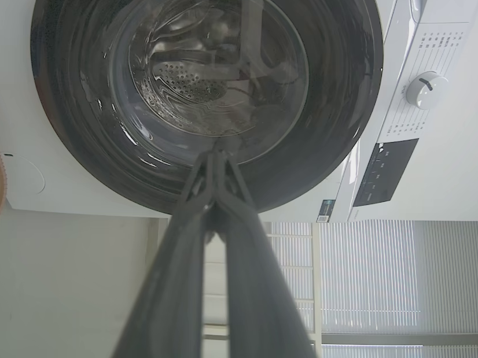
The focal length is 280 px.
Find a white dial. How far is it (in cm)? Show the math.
Pixel: (427, 87)
Edges: (416, 105), (436, 73)
Span in pixels = sqrt((436 - 416)^2 + (105 - 73)^2) = 38 px
Actual span: about 5.6 cm
Distance = focal length * actual span / span in pixels = 280 * 5.6 / 38 = 41.3 cm
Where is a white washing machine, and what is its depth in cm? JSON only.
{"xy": [144, 51], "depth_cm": 47.0}
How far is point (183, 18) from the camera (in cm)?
43.3
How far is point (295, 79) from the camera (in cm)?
43.8
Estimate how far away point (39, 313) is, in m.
0.777
